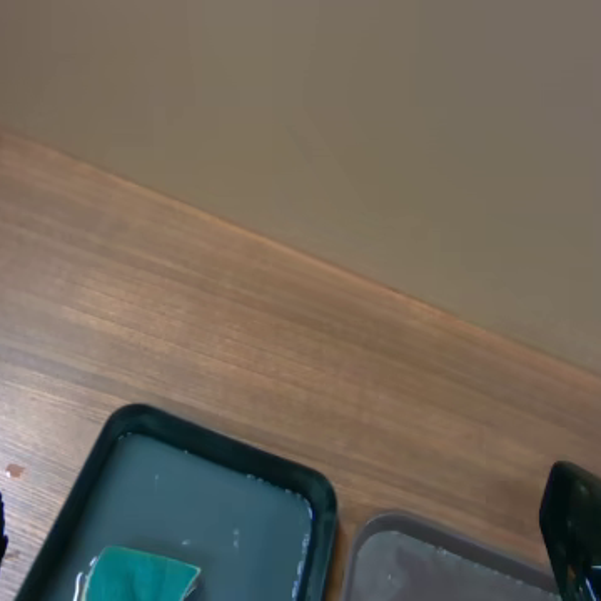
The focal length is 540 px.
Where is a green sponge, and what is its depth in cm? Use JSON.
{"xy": [132, 575], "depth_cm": 35.3}
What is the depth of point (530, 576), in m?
0.452
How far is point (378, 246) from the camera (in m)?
0.598
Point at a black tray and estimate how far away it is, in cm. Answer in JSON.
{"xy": [144, 419], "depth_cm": 43.5}
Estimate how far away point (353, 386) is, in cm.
53.2
